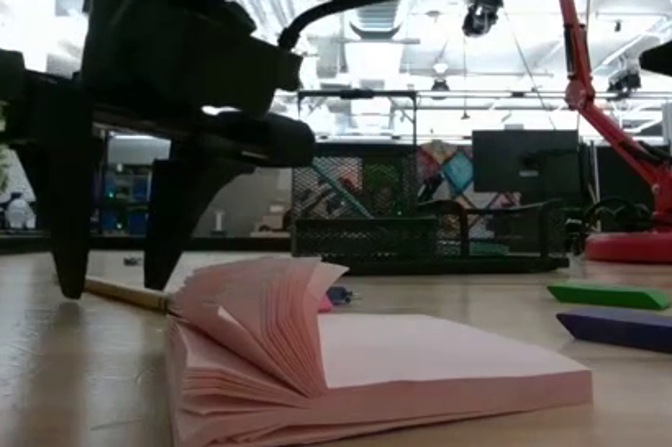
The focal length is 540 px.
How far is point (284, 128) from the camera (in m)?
0.285
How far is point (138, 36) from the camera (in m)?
0.214
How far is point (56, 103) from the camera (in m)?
0.214
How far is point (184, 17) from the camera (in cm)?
19.3
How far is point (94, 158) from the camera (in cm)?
22.5
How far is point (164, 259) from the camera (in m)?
0.260
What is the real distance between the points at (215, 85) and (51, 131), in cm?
6.7
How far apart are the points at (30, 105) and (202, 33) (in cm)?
7.7
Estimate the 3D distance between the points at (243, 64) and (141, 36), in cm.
4.3
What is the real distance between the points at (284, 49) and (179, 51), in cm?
4.4
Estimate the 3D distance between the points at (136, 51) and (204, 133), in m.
0.068
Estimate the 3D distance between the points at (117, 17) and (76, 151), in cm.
5.8
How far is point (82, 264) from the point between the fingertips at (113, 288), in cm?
2.3
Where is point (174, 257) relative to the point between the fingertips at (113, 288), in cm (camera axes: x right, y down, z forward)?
2.4, -1.2, 1.3
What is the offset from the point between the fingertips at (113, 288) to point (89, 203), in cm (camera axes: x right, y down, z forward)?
-0.2, -4.1, -1.9
